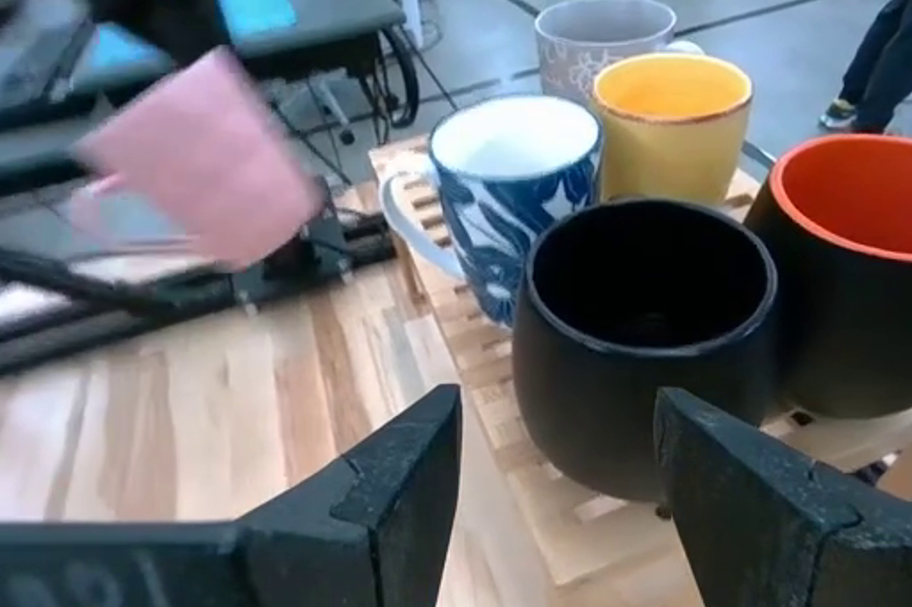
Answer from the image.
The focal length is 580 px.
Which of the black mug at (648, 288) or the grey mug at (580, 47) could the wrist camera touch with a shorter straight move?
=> the black mug
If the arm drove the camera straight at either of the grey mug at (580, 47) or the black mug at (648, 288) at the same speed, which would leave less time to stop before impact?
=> the black mug
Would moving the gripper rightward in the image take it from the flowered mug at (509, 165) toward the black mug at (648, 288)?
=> yes
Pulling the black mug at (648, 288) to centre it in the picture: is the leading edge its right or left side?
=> left
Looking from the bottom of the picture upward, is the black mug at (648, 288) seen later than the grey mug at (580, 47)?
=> no
